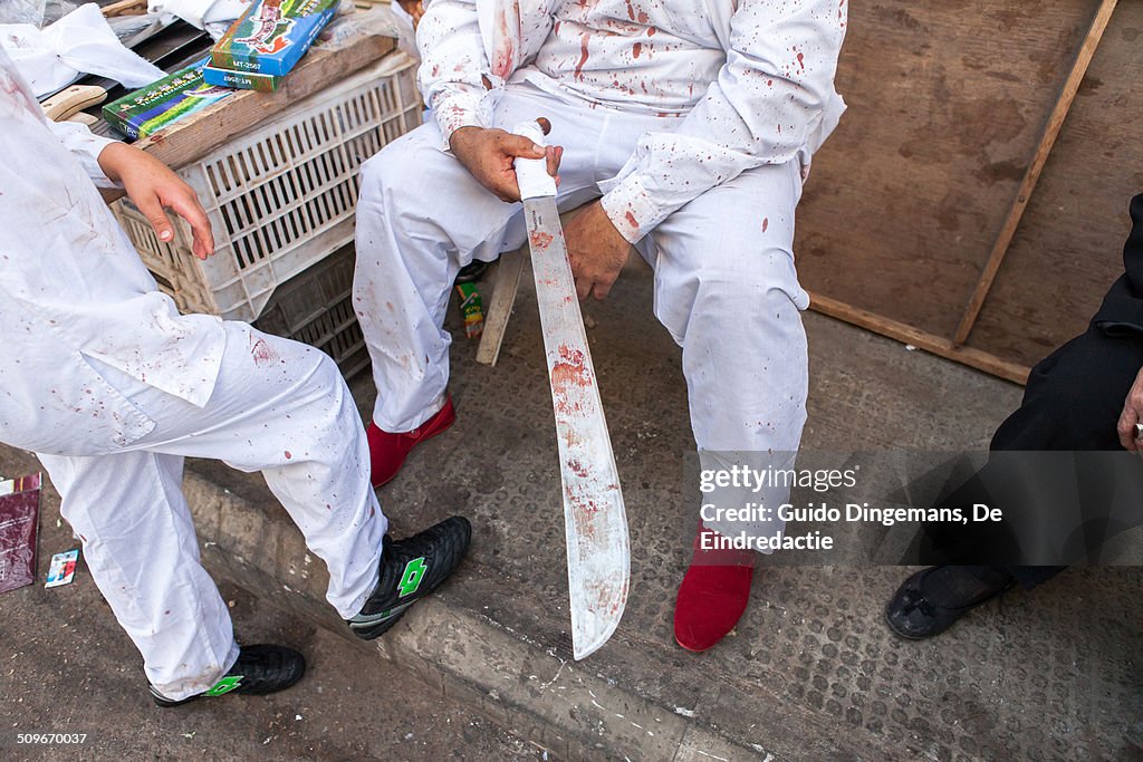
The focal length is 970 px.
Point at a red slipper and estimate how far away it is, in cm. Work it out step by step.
Position in the image: (712, 592)
Endpoints: (693, 650), (721, 536)
Span in pixels = √((721 − 693)² + (650 − 536)²) = 117 px
Actual span ≈ 17.2 cm
Depth = focal length × actual span ÷ span in pixels = 970 × 17.2 ÷ 117 = 142.6 cm
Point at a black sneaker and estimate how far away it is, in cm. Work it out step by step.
Position in the image: (251, 674)
Endpoints: (154, 702), (304, 658)
Span in pixels = √((304 − 154)² + (702 − 658)²) = 156 px
Actual span ≈ 23.8 cm
Depth = focal length × actual span ÷ span in pixels = 970 × 23.8 ÷ 156 = 148.0 cm
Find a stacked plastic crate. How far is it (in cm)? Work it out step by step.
Position in the image: (287, 211)
Endpoints: (211, 312), (401, 56)
Span in pixels = √((401 − 211)² + (312 − 56)²) = 319 px
Actual span ≈ 51.3 cm
Depth = focal length × actual span ÷ span in pixels = 970 × 51.3 ÷ 319 = 156.0 cm
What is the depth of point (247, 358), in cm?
117.0
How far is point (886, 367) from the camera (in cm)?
188.0
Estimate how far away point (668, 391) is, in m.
1.802
